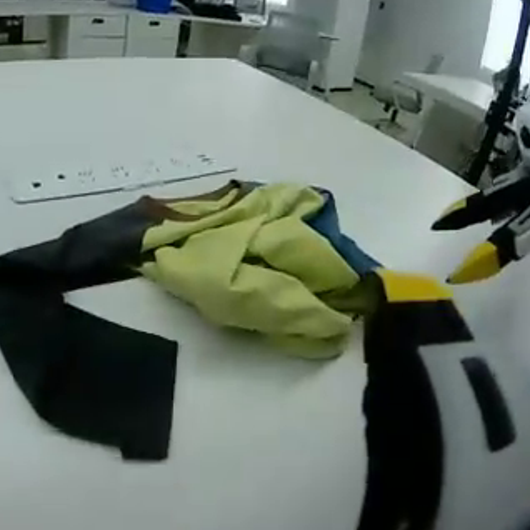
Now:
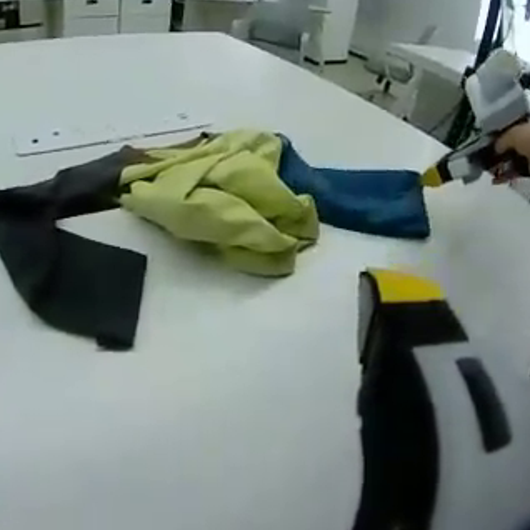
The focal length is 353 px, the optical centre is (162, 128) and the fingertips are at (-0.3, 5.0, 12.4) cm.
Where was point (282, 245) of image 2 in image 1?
[337, 329]
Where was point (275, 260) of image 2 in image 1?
[326, 343]
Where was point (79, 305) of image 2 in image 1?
[96, 409]
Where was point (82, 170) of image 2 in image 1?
[94, 228]
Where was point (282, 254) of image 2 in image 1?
[336, 337]
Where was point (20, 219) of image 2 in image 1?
[20, 290]
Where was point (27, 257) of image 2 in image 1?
[30, 342]
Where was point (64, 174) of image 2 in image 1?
[72, 233]
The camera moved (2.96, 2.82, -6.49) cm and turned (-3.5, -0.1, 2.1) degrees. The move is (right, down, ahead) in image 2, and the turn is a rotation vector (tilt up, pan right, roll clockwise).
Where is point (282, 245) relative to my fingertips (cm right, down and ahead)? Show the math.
In image 1: (337, 329)
Lens distortion: too large to triangulate
Depth by eye ≈ 27.1 cm
Right of the camera ≈ 10.0 cm
Down from the camera ≈ 9.8 cm
From the fingertips = (right, down, depth) − fingertips = (10.0, 9.8, 27.1) − (-0.3, 5.0, 12.4) = (10.3, 4.8, 14.7) cm
If I closed now, would that point be between the fingertips? no
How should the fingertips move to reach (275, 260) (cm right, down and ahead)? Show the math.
In image 1: (326, 343)
Lens distortion: too large to triangulate
Depth by eye ≈ 28.1 cm
Right of the camera ≈ 9.8 cm
Down from the camera ≈ 11.6 cm
From the fingertips = (right, down, depth) − fingertips = (9.8, 11.6, 28.1) − (-0.3, 5.0, 12.4) = (10.1, 6.6, 15.7) cm
If I closed now, would that point be between the fingertips? no
